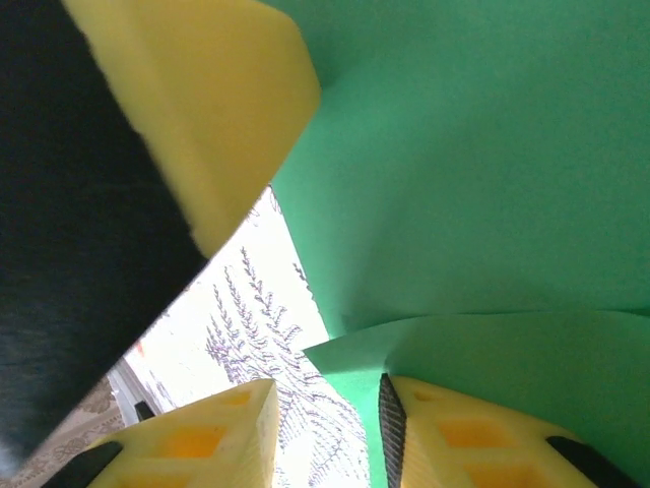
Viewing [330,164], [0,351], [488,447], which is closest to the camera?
[0,351]

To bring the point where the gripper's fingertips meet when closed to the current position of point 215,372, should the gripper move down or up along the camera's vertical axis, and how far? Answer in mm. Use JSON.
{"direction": "down", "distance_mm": 29}

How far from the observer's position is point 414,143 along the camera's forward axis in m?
0.069

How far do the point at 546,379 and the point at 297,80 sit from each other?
64 mm

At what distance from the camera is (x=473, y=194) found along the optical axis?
2.52 inches

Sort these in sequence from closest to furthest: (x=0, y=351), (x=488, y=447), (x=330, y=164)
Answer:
1. (x=0, y=351)
2. (x=488, y=447)
3. (x=330, y=164)

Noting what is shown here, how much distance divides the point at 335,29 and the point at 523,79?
0.123 ft

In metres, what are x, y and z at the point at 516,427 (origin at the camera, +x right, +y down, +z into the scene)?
(0.031, 0.031, 0.065)

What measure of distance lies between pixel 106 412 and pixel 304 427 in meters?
0.654

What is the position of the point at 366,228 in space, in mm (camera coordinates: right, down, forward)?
(8, -3, 85)

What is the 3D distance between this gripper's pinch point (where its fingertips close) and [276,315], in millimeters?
42

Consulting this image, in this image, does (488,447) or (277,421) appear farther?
(277,421)

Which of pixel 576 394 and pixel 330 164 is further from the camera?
pixel 330 164

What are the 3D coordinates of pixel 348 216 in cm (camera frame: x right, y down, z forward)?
(0.5, -0.6, 8.8)

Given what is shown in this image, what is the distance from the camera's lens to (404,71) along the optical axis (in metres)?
0.066

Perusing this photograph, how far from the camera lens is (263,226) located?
0.117 m

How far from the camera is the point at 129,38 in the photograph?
0.039 meters

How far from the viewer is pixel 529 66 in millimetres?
52

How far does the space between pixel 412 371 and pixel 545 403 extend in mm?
27

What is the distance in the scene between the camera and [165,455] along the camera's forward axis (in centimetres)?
6.1

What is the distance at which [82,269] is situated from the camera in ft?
0.138

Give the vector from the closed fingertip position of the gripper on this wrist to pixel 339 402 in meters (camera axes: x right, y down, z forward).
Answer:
(0.002, 0.011, 0.023)

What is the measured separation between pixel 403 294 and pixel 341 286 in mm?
19

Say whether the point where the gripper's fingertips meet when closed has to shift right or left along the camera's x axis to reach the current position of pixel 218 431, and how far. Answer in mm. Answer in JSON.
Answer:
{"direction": "left", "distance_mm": 20}

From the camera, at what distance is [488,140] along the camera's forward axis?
60mm

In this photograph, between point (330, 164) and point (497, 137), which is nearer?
point (497, 137)
